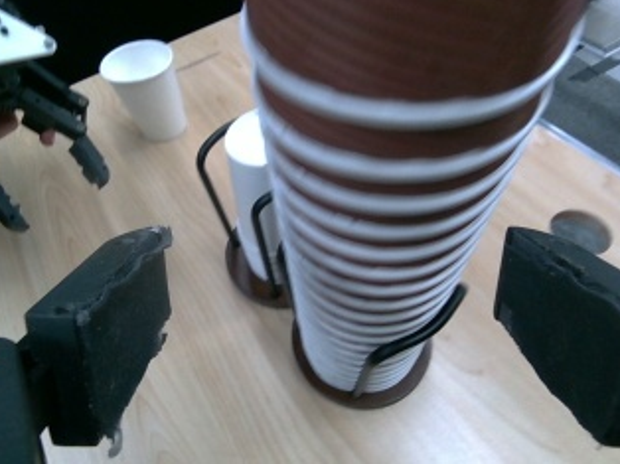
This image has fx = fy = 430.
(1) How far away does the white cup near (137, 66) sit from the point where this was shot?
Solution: 476 mm
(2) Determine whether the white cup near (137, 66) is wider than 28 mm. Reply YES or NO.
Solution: YES
